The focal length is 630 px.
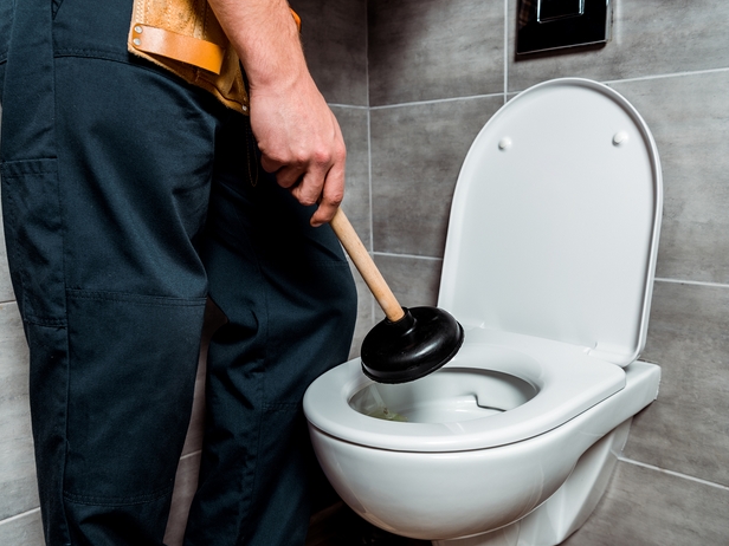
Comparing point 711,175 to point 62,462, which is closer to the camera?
point 62,462

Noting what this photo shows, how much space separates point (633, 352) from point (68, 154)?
0.77m

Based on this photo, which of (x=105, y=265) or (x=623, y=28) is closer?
(x=105, y=265)

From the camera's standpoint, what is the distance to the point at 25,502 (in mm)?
930

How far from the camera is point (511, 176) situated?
1.05 meters

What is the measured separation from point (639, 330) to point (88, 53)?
0.78 meters

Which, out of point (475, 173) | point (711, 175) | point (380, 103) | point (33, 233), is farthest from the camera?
point (380, 103)

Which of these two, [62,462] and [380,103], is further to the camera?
[380,103]

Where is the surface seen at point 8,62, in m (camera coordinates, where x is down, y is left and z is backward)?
(-0.21, 0.36, -0.63)

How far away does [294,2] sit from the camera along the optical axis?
3.94 ft

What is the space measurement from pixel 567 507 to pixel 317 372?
439mm

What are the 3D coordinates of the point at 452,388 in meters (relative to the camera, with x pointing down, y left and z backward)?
(0.18, -0.14, -1.00)

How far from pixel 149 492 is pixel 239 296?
0.91 ft

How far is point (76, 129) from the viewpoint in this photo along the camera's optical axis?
0.64 meters

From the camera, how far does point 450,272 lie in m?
1.12

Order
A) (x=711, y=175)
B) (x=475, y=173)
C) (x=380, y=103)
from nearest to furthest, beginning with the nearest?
(x=711, y=175) → (x=475, y=173) → (x=380, y=103)

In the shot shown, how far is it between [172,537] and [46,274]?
641 mm

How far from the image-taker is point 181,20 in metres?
0.65

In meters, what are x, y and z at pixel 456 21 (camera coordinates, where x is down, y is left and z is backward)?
(-0.47, -0.17, -1.18)

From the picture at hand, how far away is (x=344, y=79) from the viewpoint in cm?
130

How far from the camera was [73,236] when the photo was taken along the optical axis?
654 millimetres

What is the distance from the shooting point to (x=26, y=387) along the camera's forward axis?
0.91 metres

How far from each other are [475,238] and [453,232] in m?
0.04
